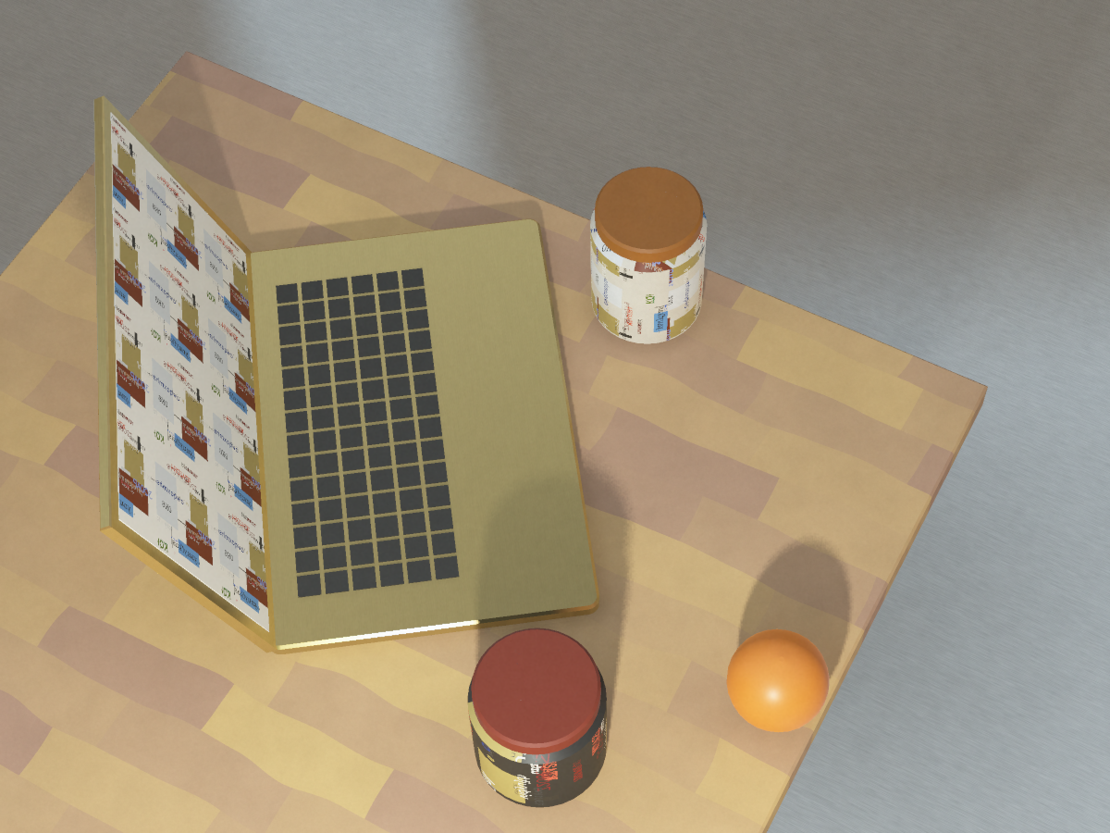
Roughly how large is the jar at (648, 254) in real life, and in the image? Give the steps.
True span ≈ 13.2 cm
Opposite edges: (648, 167), (648, 342)
Apparent span = 342 - 167 = 175 px
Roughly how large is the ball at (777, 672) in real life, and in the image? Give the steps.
True span ≈ 6.5 cm
Opposite edges: (777, 629), (777, 731)
Apparent span = 731 - 629 = 102 px
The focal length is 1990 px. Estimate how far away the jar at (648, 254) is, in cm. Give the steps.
Depth = focal length * true span / apparent span = 1990 * 13.2 / 175 = 150.1 cm
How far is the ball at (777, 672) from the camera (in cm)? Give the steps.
Depth = focal length * true span / apparent span = 1990 * 6.5 / 102 = 126.8 cm
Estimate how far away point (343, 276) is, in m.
1.51
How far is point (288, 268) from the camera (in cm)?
151.2
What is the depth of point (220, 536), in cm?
131.7
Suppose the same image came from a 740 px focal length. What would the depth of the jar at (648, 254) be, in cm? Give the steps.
Depth = focal length * true span / apparent span = 740 * 13.2 / 175 = 55.8 cm
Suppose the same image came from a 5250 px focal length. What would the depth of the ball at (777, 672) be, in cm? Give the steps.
Depth = focal length * true span / apparent span = 5250 * 6.5 / 102 = 334.6 cm
